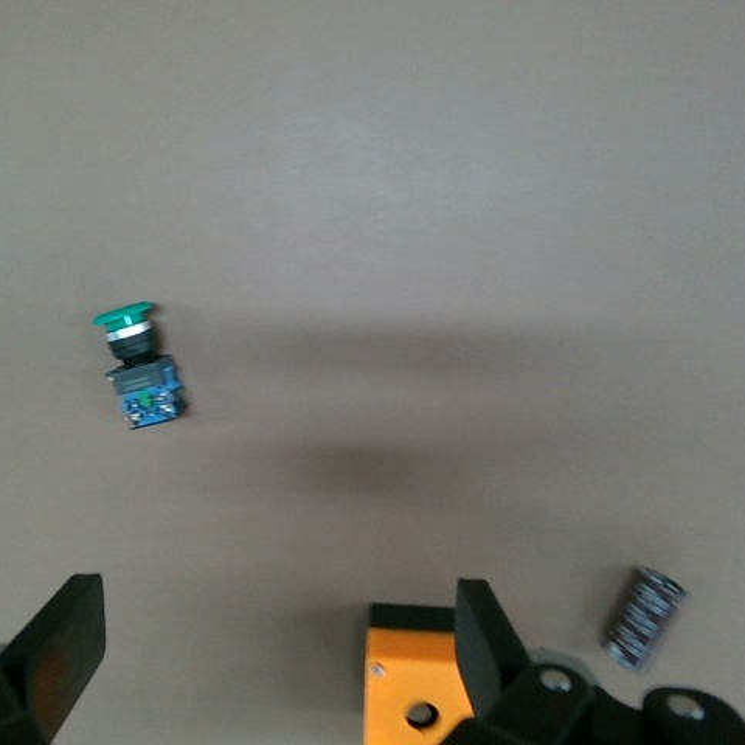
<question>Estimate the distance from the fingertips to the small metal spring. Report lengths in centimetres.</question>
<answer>33.2 cm</answer>
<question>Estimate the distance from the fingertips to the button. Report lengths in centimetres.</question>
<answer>25.2 cm</answer>
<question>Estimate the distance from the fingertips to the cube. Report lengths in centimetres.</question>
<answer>25.8 cm</answer>
